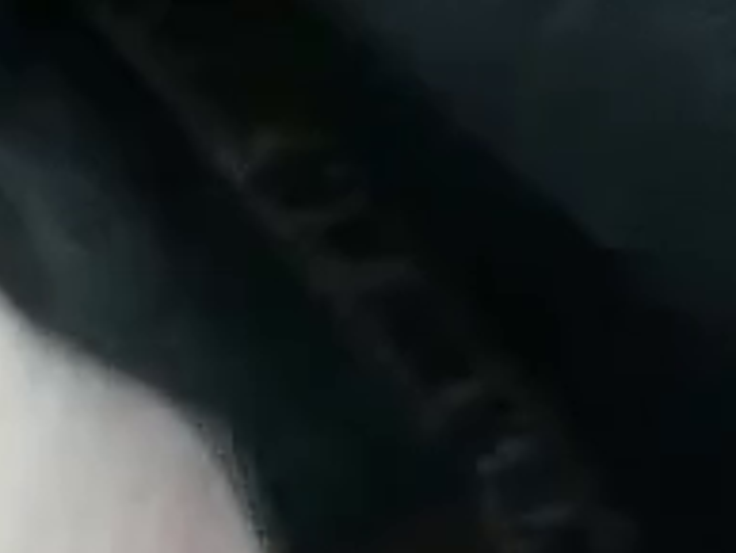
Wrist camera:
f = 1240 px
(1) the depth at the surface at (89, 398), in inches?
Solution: 5.9in
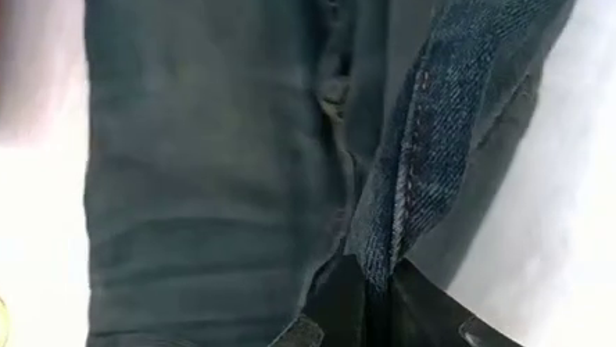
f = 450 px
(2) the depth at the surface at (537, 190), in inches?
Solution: 11.2in
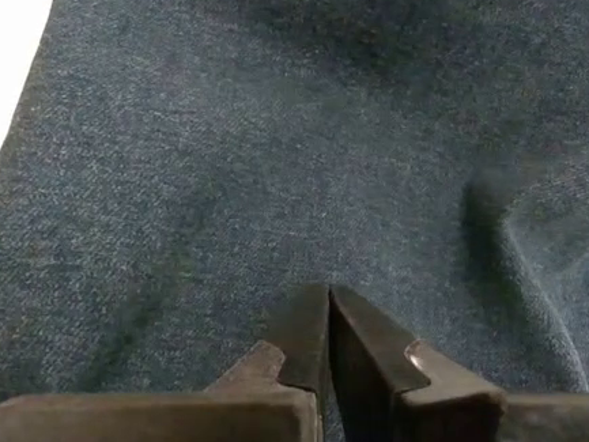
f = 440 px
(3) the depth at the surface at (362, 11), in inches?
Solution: 4.9in
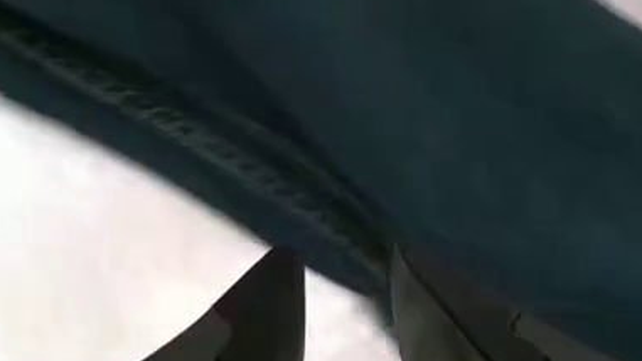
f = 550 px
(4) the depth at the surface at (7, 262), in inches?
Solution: 9.3in
